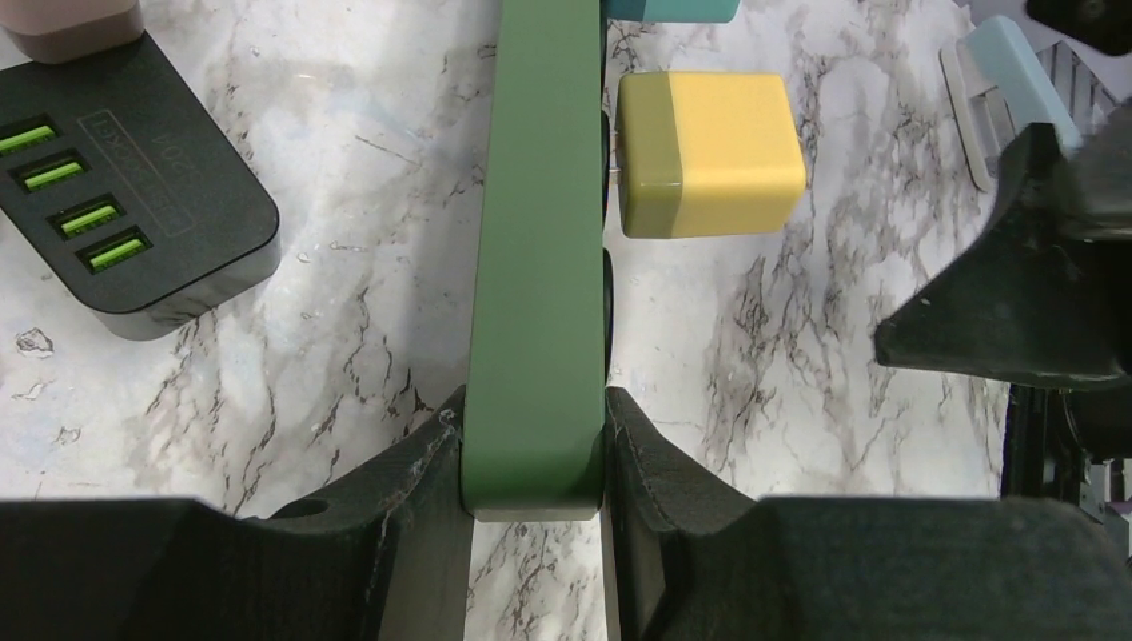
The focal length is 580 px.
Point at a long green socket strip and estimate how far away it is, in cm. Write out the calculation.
Position in the image: (535, 370)
Opposite edges: (478, 258), (601, 262)
Span in the image = sqrt((601 - 478)^2 + (262 - 258)^2) = 123 px
Actual span ≈ 2.7 cm
Depth = focal length * actual span / span in the image = 580 * 2.7 / 123 = 12.7 cm
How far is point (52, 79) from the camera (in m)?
0.13
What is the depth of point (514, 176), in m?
0.14
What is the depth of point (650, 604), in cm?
7.0
